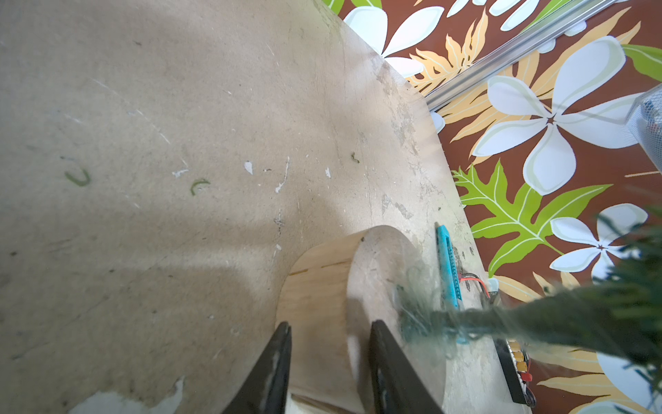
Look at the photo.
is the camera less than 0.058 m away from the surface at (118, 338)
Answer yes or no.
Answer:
no
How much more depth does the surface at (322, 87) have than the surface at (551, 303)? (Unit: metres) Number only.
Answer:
0.15
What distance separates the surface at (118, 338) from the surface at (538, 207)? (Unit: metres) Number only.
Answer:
0.63
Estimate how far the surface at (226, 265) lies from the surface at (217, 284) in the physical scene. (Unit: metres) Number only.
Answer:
0.01
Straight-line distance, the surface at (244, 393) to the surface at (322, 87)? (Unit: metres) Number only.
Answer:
0.23
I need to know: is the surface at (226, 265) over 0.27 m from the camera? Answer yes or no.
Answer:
no
